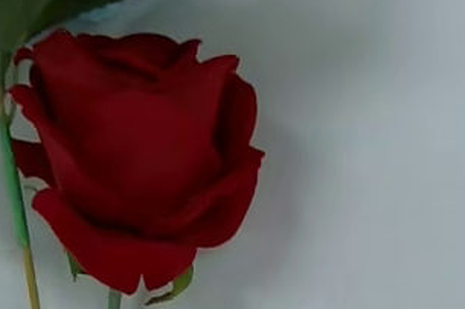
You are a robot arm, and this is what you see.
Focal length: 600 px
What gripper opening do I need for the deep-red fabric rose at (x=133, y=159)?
approx. 8.6 cm

